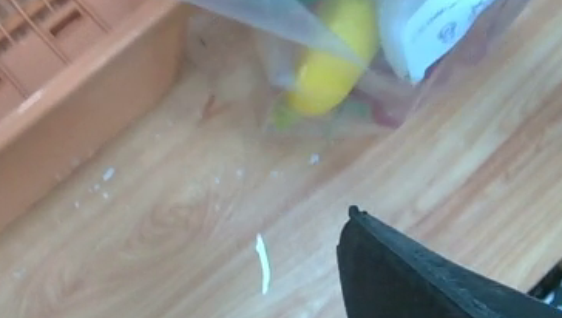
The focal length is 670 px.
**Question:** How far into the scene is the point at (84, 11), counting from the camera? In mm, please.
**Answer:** roughly 401 mm

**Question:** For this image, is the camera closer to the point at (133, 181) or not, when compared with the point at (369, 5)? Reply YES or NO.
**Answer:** NO

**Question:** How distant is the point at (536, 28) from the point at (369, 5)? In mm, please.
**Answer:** roughly 215 mm

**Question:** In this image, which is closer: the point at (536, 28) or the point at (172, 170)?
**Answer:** the point at (172, 170)

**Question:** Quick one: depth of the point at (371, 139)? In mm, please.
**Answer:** roughly 428 mm

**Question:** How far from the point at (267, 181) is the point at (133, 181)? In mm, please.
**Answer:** roughly 81 mm

